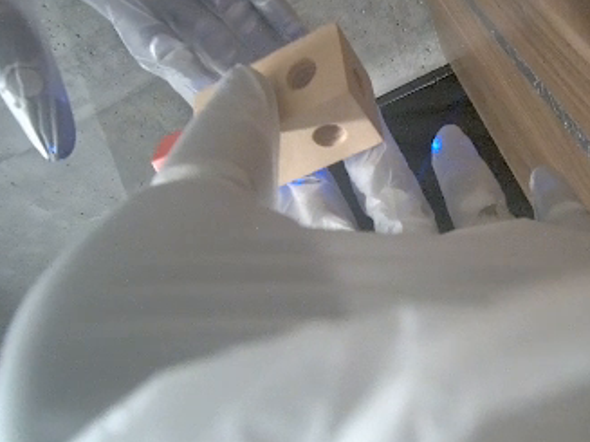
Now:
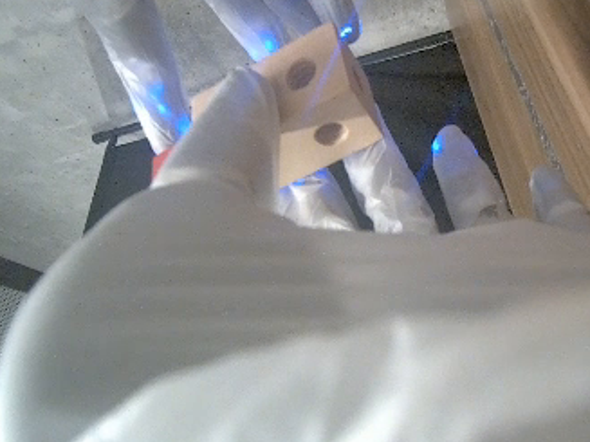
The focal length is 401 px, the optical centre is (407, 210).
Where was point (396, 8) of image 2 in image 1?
[392, 53]
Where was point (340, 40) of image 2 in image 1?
moved
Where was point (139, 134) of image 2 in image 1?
hidden
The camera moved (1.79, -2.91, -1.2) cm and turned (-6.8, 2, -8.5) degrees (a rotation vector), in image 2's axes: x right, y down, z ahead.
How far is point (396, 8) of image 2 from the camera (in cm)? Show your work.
In image 1: (392, 53)
Lens distortion: small, but non-square pixels can throw off triangulation
Estimated depth ≈ 84.9 cm
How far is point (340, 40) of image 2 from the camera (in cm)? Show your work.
In image 1: it moved, so can't triangulate
Estimated depth ≈ 13.8 cm
